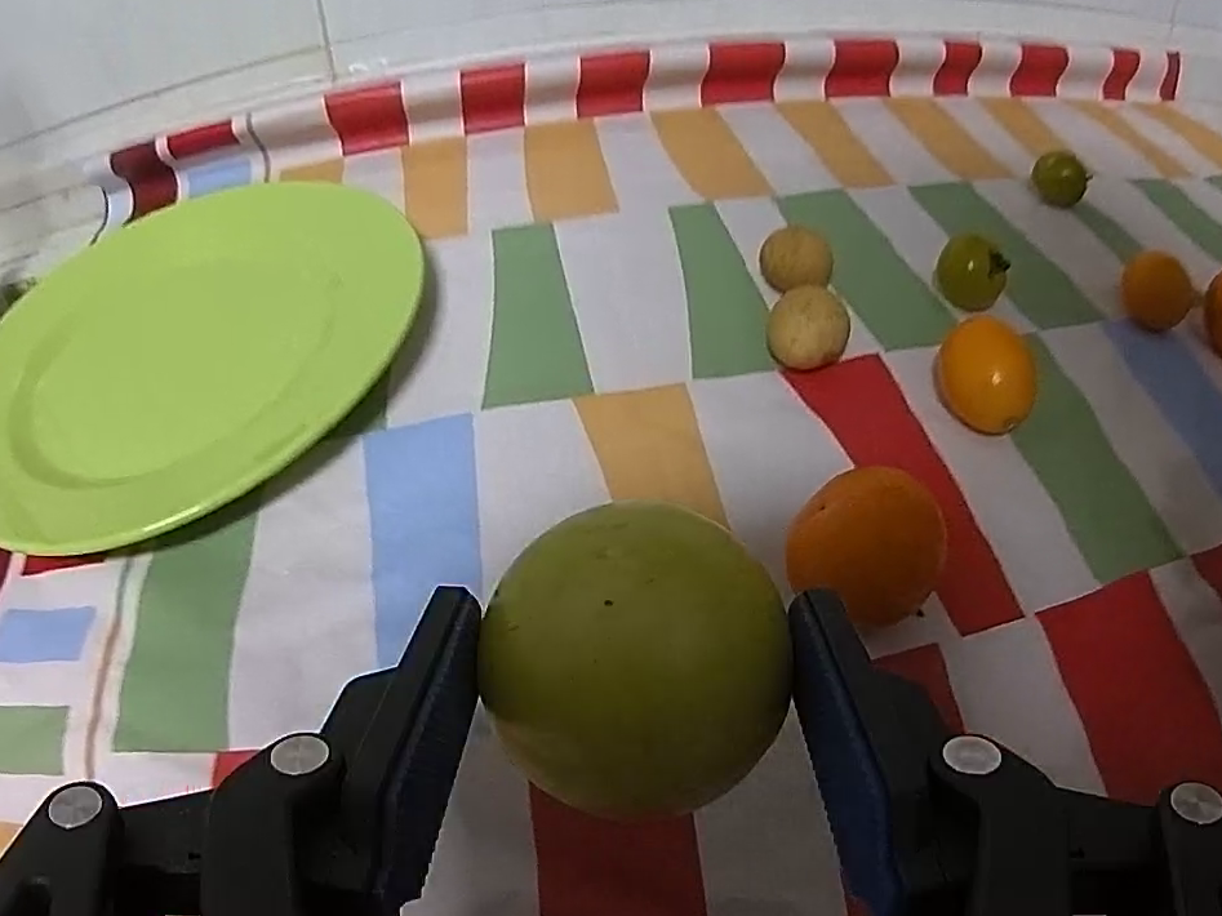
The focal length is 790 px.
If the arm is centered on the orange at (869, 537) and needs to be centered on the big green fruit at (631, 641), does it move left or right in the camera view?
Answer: left
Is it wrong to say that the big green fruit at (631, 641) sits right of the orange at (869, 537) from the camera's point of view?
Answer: yes
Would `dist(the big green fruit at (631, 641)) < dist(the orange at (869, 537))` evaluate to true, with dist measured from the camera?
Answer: yes
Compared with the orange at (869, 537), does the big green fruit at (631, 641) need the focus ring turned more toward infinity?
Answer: no
